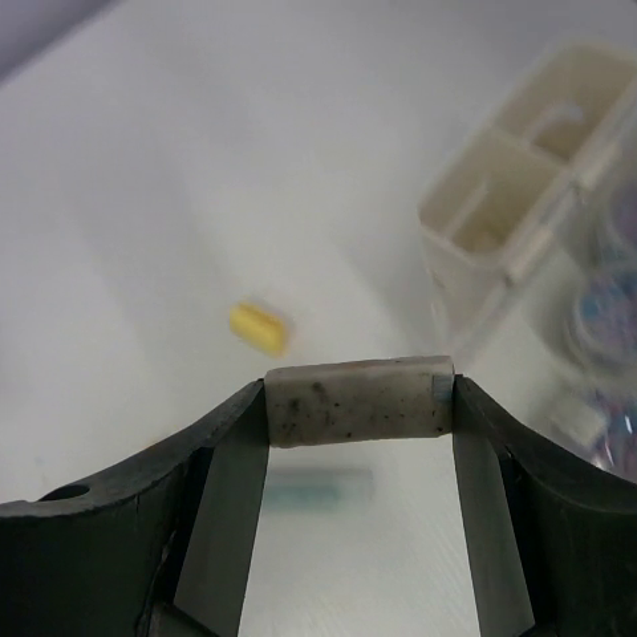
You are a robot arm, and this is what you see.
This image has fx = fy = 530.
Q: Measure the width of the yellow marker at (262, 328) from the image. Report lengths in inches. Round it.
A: approx. 1 in
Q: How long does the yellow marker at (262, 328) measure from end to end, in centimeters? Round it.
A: approx. 4 cm
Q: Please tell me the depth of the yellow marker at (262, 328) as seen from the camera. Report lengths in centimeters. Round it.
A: approx. 36 cm
